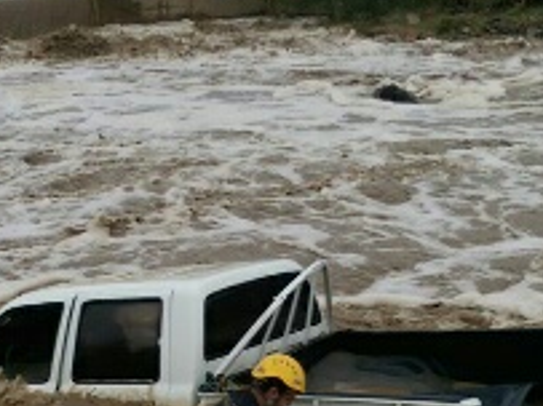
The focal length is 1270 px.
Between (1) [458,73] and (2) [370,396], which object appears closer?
(2) [370,396]

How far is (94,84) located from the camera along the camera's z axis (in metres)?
25.8

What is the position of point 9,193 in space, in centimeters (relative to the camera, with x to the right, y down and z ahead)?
(-337, -12, 1621)

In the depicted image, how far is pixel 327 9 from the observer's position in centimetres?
3699

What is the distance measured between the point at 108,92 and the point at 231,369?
18281 mm

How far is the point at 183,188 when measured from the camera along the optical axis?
1597 cm

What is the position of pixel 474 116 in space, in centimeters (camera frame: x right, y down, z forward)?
(314, -133, 2030)

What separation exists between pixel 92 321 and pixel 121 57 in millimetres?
23059

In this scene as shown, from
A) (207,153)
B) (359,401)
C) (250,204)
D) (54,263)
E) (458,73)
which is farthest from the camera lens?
(458,73)

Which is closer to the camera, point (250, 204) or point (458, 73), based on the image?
point (250, 204)

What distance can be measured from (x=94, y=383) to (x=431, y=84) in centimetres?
1706

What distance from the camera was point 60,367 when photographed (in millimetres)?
7353

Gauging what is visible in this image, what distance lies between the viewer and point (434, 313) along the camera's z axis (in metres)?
10.7

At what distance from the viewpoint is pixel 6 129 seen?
68.5ft

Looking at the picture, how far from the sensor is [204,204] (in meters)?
15.0

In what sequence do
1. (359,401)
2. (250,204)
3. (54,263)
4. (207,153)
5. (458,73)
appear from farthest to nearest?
(458,73) → (207,153) → (250,204) → (54,263) → (359,401)

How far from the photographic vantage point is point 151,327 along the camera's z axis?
7.05 meters

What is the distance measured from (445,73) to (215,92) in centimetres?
454

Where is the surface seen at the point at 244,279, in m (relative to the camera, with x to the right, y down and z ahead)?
(-0.15, 0.43, 7.21)

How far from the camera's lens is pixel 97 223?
14.2m

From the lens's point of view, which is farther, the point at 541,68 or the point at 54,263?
the point at 541,68

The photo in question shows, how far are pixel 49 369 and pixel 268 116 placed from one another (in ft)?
45.5

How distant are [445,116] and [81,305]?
13.8 m
